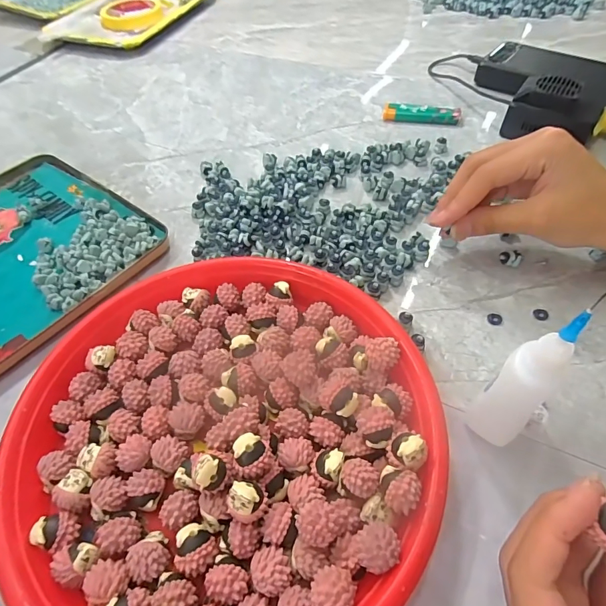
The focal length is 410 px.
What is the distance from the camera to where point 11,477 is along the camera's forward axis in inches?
8.29

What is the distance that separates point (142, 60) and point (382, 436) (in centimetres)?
62.4

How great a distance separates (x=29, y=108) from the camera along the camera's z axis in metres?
0.515

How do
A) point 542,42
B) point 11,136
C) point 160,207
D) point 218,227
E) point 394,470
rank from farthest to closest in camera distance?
point 542,42, point 11,136, point 160,207, point 218,227, point 394,470

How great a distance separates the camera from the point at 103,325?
10.68 inches

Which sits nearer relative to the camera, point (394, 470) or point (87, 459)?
point (394, 470)

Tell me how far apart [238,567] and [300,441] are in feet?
0.216

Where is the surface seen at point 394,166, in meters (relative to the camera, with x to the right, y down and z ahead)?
(0.088, -0.131, 0.401)

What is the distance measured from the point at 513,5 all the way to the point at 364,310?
2.052 ft

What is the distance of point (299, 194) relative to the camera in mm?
366

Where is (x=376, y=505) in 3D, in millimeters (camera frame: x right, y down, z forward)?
(36, 98, 196)

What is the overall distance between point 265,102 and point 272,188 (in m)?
0.181

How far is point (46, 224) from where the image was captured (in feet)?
1.221

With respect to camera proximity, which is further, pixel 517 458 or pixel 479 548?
pixel 517 458

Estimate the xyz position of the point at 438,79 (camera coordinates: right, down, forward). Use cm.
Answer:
(16.3, -26.8, 50.6)

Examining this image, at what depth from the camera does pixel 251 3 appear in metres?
0.707

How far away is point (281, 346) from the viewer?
263 mm

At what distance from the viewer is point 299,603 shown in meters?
0.175

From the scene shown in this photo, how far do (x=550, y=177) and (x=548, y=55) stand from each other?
1.115 feet

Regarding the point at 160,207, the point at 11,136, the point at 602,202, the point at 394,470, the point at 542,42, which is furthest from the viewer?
the point at 542,42

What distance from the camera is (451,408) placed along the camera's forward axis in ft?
0.820

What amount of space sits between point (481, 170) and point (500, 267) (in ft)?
0.270

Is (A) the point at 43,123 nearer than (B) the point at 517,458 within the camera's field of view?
No
